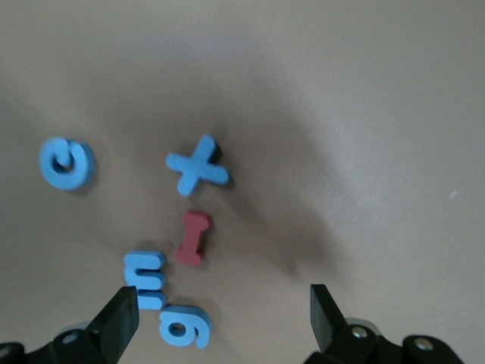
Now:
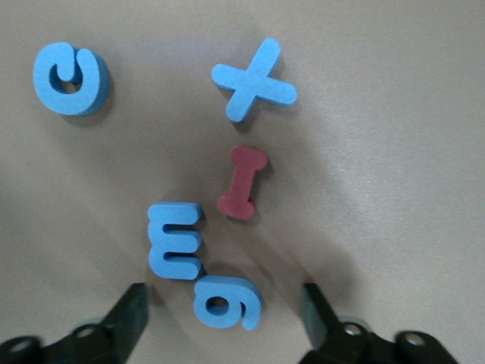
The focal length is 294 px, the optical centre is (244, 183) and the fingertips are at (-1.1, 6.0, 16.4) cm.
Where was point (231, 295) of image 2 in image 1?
[187, 322]
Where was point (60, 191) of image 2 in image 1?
[60, 242]
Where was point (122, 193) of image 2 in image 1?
[105, 244]
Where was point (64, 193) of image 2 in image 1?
[63, 244]
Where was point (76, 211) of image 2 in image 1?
[73, 257]
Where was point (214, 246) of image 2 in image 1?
[175, 284]
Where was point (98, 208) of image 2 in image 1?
[88, 255]
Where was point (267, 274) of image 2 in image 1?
[216, 305]
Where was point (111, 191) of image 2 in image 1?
[97, 243]
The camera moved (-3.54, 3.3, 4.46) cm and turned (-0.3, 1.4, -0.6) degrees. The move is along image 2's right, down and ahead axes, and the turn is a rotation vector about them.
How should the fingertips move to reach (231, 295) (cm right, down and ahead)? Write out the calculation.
Match in image 1: (187, 322)
Lens distortion: small
Corrected for the turn = (187, 322) rotated by (0.3, -1.4, 0.6) degrees = (178, 320)
Parallax in x = 178 - 231 = -53 px
Pixels from centre = 178 - 244 = -66 px
Depth = (focal length · move right - pixels from centre · move ahead) / parallax = (294 · (-3.54) - (-66) · 4.46) / (-53) = (-1040.76 - (-294.36)) / (-53) = -746.4 / (-53) = 14.1 cm
Right of the camera = (x - centre x) · depth / focal length = (231 - 244) · 14.1 / 294 = -0.6 cm
Down from the camera = (y - centre y) · depth / focal length = (295 - 183) · 14.1 / 294 = 5.4 cm
Offset = (right, down, depth) - fingertips = (-0.6, 5.4, 14.1) - (-1.1, 6.0, 16.4) = (0.5, -0.6, -2.3) cm
Would closing now pinch that exact spot? yes
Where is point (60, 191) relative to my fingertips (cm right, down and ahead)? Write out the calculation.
Match in image 1: (60, 242)
Lens distortion: small
Corrected for the turn = (60, 242) rotated by (0.3, -1.4, 0.6) degrees = (49, 239)
Parallax in y = 239 - 191 = 48 px
Pixels from centre = 239 - 183 = 56 px
Depth = (focal length · move down - pixels from centre · move ahead) / parallax = (294 · 3.3 - 56 · 4.46) / 48 = (970.2 - 249.76) / 48 = 720.44 / 48 = 15.0 cm
Right of the camera = (x - centre x) · depth / focal length = (60 - 244) · 15.0 / 294 = -9.4 cm
Down from the camera = (y - centre y) · depth / focal length = (191 - 183) · 15.0 / 294 = 0.4 cm
Offset = (right, down, depth) - fingertips = (-9.4, 0.4, 15.0) - (-1.1, 6.0, 16.4) = (-8.3, -5.6, -1.4) cm
Would closing now pinch that exact spot? no
